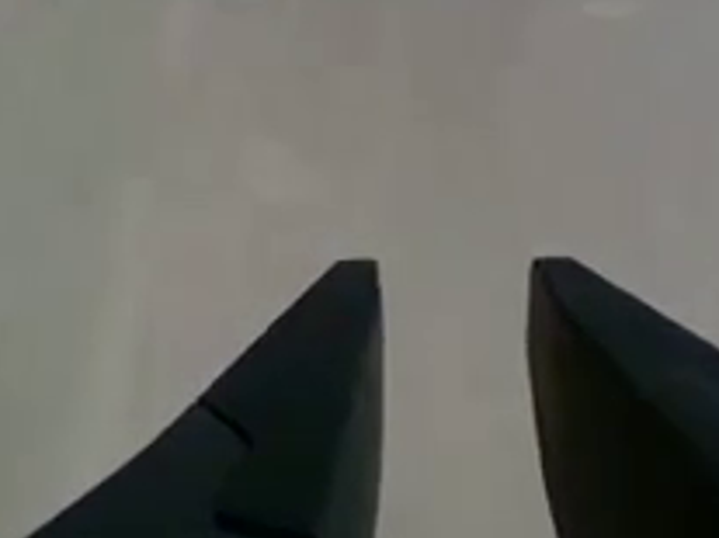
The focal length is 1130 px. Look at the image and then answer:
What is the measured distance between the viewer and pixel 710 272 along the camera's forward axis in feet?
0.756

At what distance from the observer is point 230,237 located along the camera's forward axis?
0.227 metres

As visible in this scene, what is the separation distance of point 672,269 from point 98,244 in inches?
4.53

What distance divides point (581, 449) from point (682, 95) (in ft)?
0.556

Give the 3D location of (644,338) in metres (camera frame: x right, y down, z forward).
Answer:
(0.022, 0.005, 0.089)

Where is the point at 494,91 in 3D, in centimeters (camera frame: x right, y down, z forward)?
(2.9, -3.9, 24.2)

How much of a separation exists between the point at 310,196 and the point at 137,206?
0.115ft

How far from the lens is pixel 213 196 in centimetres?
22.9

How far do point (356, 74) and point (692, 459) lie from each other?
0.180 metres

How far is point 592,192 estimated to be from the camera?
235 millimetres

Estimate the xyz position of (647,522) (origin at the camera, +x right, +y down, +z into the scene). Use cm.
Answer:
(2.0, 1.7, 8.0)

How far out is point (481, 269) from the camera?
0.227 metres

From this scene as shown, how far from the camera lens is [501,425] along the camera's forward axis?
0.217 m

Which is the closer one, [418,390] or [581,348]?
[581,348]

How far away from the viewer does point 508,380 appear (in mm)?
220

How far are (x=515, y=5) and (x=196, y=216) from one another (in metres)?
0.087

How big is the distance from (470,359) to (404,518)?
3.2 centimetres

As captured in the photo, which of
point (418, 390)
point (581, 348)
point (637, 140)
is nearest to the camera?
point (581, 348)

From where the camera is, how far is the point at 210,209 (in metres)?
0.228

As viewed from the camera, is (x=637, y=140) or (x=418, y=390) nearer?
(x=418, y=390)

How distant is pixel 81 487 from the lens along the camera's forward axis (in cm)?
20.8

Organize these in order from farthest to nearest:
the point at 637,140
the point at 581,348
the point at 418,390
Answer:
the point at 637,140, the point at 418,390, the point at 581,348

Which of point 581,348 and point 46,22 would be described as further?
point 46,22
